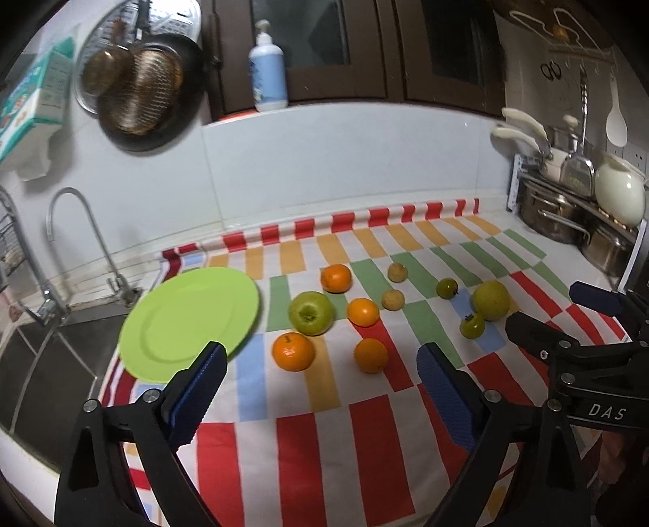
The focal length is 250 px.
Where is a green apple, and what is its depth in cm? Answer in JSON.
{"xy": [312, 313], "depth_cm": 26.0}
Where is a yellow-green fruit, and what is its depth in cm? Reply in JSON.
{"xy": [490, 300], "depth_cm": 24.2}
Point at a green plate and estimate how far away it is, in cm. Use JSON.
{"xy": [201, 306], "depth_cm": 32.9}
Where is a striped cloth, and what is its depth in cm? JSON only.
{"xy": [329, 443], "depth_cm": 17.4}
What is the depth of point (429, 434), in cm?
16.7
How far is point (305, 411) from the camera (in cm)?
20.3
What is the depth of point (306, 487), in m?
0.143
